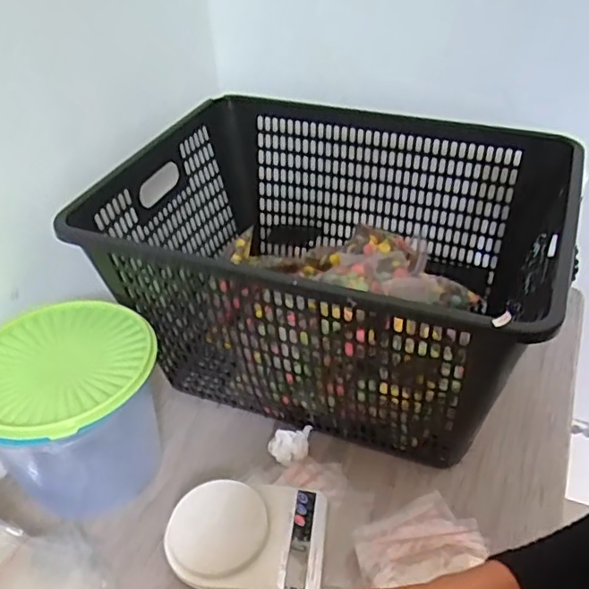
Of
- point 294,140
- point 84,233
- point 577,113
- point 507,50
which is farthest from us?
point 294,140

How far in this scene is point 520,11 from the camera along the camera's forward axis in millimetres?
691

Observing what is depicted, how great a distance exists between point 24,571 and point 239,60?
974mm

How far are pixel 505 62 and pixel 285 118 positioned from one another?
32.7 cm

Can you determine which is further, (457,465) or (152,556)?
(457,465)

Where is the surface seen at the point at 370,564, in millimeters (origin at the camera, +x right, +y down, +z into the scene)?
(84, 299, 640)

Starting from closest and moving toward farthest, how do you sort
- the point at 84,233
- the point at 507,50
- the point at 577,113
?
the point at 84,233, the point at 577,113, the point at 507,50

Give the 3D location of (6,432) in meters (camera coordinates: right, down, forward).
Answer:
(-0.284, 0.137, 0.589)

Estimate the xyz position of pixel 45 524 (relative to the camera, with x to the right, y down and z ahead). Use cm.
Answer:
(-30.2, 27.9, 71.5)

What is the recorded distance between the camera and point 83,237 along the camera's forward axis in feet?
2.149

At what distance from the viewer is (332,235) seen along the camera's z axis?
1014 mm

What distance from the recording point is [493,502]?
0.748 metres

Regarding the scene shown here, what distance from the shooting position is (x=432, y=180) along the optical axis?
0.904 m

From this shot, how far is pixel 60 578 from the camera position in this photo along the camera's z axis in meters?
0.651

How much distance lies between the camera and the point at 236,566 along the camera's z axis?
2.112 feet

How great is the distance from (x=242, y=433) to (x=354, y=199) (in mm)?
413

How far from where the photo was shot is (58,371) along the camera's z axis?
66.4cm

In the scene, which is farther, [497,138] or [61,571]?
[497,138]

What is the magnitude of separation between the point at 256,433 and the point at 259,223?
38.9cm

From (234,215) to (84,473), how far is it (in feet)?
1.592

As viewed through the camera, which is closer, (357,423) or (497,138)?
(357,423)

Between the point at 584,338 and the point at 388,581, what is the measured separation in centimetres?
68.3

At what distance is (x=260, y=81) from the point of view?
50.03 inches
